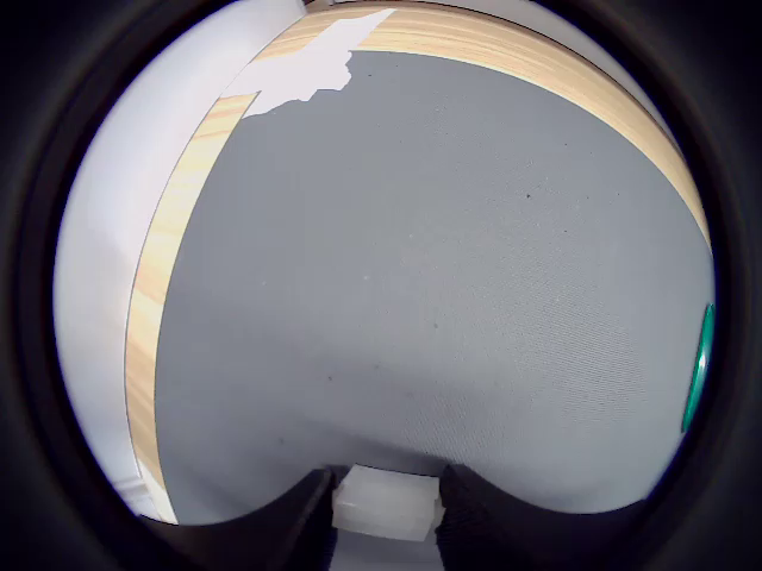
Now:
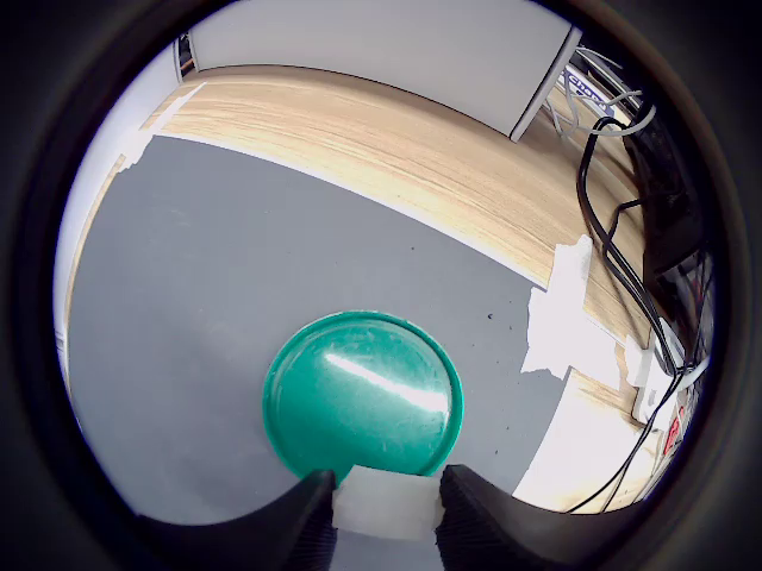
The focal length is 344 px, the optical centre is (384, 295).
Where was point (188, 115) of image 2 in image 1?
[442, 40]
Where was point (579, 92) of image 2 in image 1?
out of view
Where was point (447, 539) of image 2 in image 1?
on the gripper
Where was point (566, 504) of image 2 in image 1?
out of view
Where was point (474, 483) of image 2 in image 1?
on the gripper
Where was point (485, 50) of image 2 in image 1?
out of view
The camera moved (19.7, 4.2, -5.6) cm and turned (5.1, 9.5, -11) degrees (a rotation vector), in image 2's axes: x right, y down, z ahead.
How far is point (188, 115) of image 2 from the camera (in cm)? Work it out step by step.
Match in image 1: (442, 40)
Lens distortion: too large to triangulate
Depth ≈ 17.8 cm
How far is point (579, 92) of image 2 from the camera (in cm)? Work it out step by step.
Match in image 1: out of view, so can't triangulate
Depth ≈ 22.2 cm
